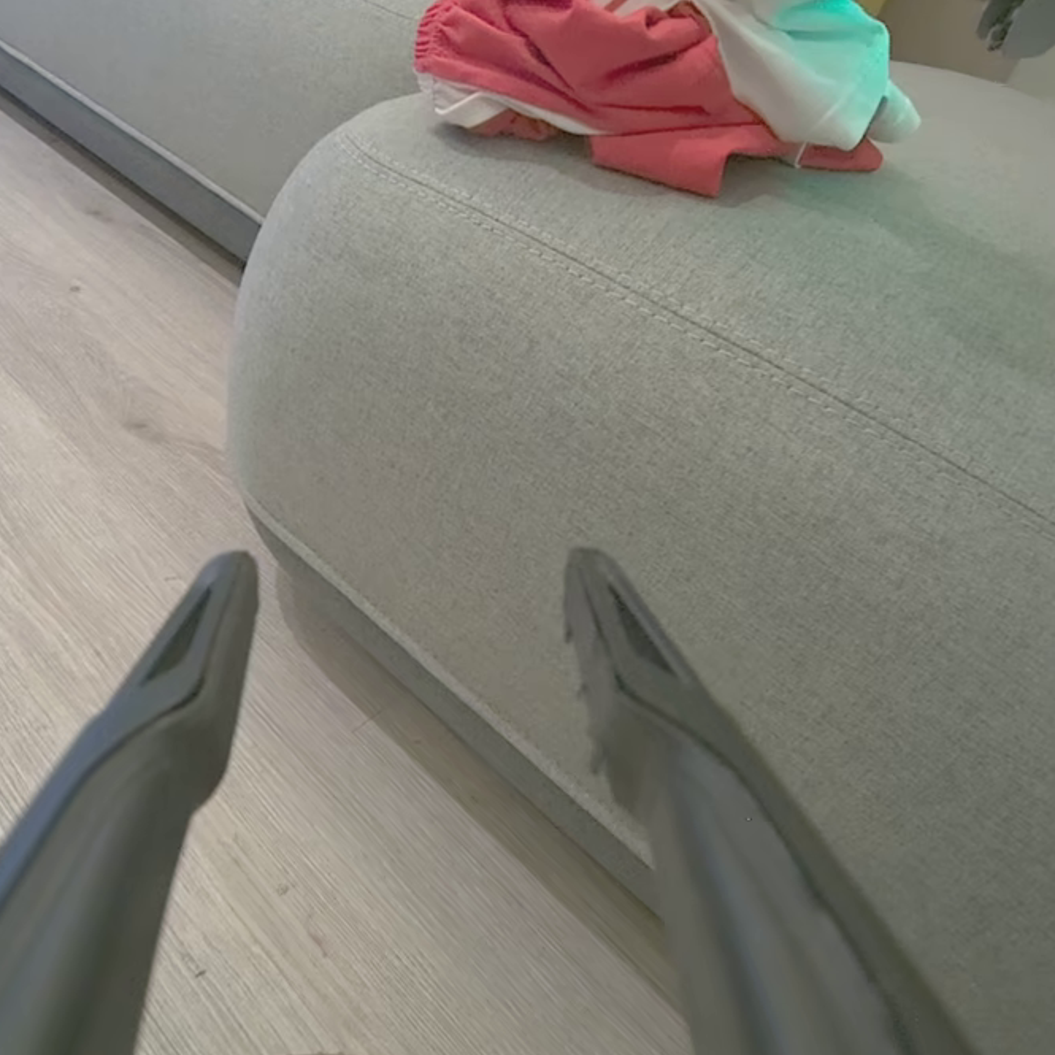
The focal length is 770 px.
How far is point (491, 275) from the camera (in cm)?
32.5
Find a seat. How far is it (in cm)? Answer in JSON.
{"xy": [849, 489], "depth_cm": 25.5}
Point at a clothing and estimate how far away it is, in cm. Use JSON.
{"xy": [659, 59], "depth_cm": 31.5}
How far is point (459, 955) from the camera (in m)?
0.42
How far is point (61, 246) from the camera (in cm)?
88.0
